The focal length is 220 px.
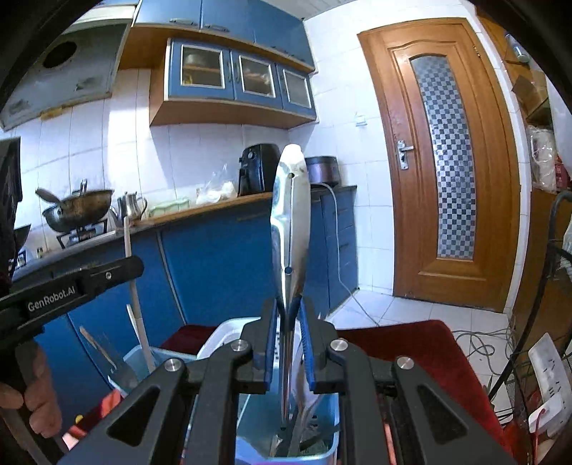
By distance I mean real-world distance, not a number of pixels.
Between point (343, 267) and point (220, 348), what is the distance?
1390 millimetres

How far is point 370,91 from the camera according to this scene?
1.096 m

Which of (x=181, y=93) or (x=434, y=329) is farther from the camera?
(x=181, y=93)

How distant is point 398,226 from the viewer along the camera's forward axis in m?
1.264

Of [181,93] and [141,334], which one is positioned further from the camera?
[181,93]

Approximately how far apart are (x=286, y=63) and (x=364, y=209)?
46.28 inches

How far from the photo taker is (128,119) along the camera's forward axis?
785 millimetres

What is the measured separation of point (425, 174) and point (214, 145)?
1.286 metres

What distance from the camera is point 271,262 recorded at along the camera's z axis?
3.098 feet

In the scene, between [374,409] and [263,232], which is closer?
[374,409]

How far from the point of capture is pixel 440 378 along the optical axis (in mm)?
207

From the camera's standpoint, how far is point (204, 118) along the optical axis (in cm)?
103.5

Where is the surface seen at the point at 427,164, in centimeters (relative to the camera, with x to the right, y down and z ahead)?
(81.6, -49.0, 101.9)

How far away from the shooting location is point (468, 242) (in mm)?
978

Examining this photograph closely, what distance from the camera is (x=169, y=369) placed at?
0.061 m

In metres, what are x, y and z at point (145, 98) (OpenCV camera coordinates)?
(-0.795, -0.844, 0.822)

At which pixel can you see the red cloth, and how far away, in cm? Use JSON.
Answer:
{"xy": [411, 343], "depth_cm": 29.7}

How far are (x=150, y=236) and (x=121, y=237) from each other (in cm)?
9.7
